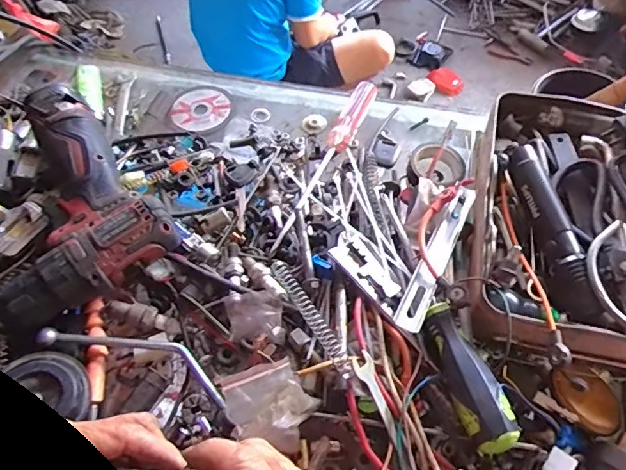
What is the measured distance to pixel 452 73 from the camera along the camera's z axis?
6.264 feet

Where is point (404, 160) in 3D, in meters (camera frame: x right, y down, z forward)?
(0.096, -0.078, 0.490)

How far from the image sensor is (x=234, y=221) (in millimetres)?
453

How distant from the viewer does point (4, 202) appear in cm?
46.1

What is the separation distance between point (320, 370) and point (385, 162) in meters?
0.226

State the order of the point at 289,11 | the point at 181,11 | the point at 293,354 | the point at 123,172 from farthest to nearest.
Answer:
the point at 181,11 > the point at 289,11 > the point at 123,172 > the point at 293,354

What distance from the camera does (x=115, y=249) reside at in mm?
386

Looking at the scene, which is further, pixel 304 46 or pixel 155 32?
pixel 155 32

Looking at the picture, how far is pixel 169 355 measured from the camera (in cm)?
39.6

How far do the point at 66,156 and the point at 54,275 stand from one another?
12.2 cm

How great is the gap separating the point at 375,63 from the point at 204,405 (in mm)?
1346

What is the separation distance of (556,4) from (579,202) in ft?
6.805

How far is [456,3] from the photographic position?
7.086 feet

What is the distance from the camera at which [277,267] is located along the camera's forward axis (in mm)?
411

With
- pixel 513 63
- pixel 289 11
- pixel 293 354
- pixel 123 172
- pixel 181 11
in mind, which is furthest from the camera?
pixel 181 11

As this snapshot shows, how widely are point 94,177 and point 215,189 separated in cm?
11.0

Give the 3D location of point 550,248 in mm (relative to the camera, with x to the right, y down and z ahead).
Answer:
(190, 11, 370)

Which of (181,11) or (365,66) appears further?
(181,11)

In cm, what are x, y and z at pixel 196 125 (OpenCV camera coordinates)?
(-13.0, -12.3, 53.9)

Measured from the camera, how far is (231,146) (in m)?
0.520

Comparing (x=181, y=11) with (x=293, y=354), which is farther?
(x=181, y=11)

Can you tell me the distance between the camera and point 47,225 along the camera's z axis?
1.403 feet

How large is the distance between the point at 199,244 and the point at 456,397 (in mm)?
253
